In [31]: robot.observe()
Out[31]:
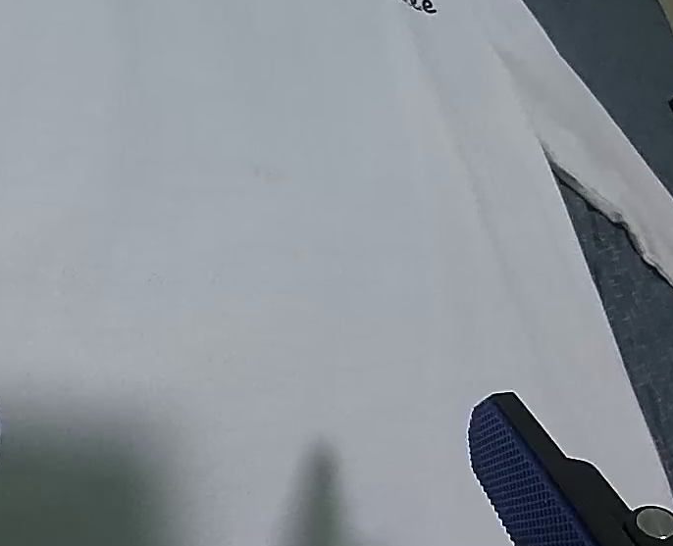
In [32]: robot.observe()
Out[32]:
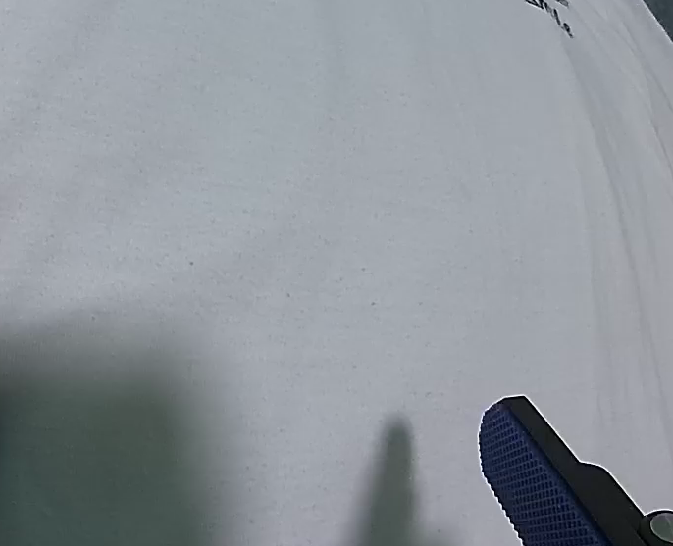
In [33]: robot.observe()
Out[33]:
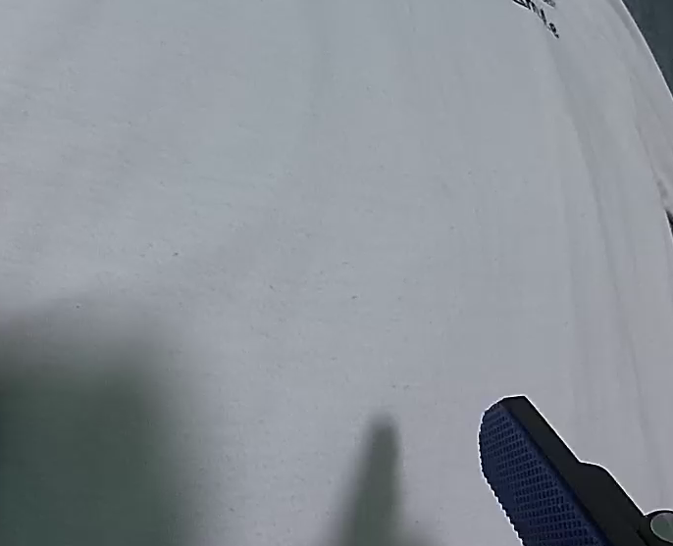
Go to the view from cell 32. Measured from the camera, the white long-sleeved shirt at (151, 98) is 12.7 cm away.
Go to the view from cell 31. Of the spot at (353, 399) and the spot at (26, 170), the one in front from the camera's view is the spot at (26, 170).
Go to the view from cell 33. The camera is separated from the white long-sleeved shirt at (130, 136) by 12.3 cm.
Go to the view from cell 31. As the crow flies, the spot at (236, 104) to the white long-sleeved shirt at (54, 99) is 6.5 cm.
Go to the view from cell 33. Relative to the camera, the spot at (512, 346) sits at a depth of 18.9 cm.
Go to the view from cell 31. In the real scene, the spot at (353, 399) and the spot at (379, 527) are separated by 4.1 cm, point to point.
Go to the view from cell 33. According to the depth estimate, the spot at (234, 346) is 12.6 cm from the camera.
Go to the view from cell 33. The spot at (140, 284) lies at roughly 11.6 cm from the camera.
